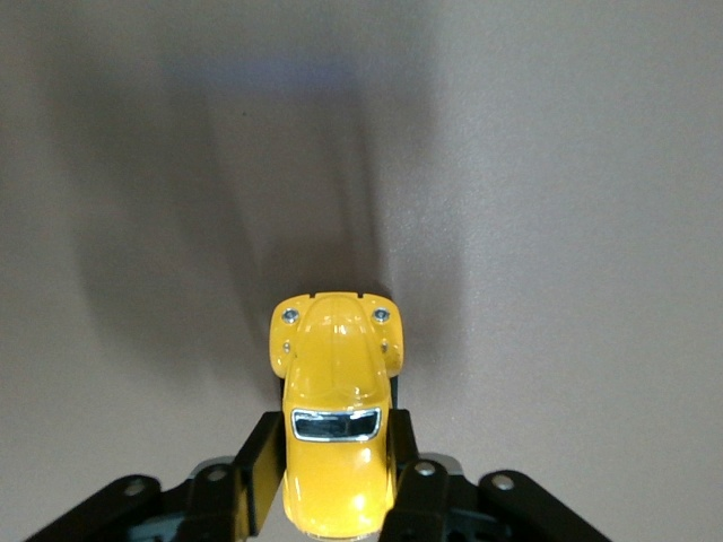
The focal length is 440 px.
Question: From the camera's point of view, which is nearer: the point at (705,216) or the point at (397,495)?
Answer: The point at (397,495)

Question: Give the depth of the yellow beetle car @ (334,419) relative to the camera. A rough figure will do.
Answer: 135 mm

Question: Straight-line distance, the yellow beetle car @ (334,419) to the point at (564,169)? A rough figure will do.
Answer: 111 mm

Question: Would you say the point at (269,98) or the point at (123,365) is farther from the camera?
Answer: The point at (123,365)

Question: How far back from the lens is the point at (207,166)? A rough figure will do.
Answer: 143 mm

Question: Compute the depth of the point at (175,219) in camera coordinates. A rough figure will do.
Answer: 148 mm

